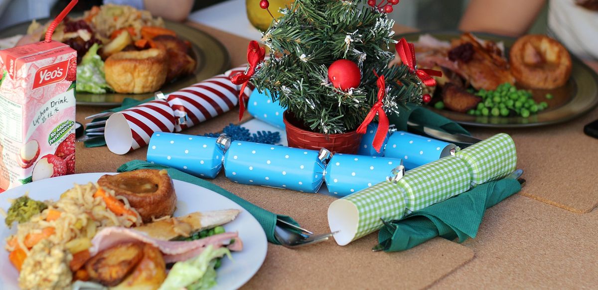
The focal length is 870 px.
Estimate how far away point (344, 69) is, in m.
0.83
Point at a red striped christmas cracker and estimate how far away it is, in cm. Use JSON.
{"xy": [171, 107], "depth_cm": 101.2}
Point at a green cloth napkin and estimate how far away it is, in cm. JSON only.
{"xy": [249, 206], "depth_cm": 83.3}
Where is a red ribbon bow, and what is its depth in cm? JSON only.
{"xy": [380, 116], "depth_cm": 84.6}
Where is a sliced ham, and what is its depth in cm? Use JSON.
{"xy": [163, 245], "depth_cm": 72.2}
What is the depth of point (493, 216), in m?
0.87
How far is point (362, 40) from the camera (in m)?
0.85
